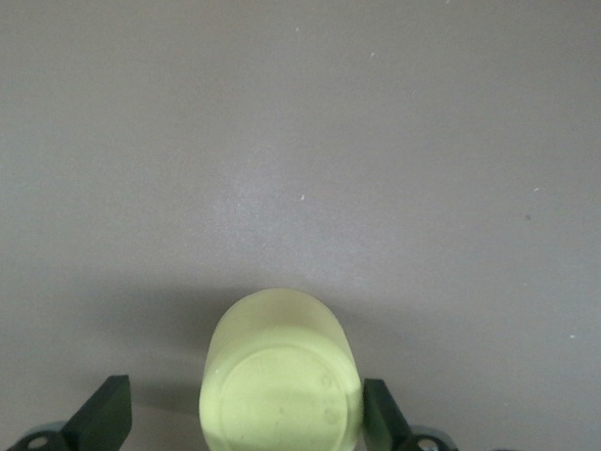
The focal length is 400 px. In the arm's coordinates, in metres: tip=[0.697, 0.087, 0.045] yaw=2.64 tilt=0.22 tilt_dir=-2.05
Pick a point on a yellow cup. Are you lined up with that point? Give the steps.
Yellow cup: pixel (280, 396)
Spot straight below the gripper: (250, 389)
Offset right in the picture ≈ 0.013 m
Offset up in the picture ≈ 0.006 m
Picture right, in the arm's axes = (cos(yaw), sin(yaw)) = (cos(2.64), sin(2.64)) = (-0.877, 0.481)
Picture up, in the arm's axes = (-sin(yaw), cos(yaw)) = (-0.481, -0.877)
Move = offset right × picture right + offset up × picture up = 0.013 × (-0.877, 0.481) + 0.006 × (-0.481, -0.877) = (-0.014, 0.001) m
Target = tip + move = (0.697, 0.087) + (-0.014, 0.001) = (0.683, 0.088) m
Length of the move = √((-0.014)² + 0.001²) = 0.014 m
Lined up (within 0.02 m)? 0.014 < 0.02, so yes
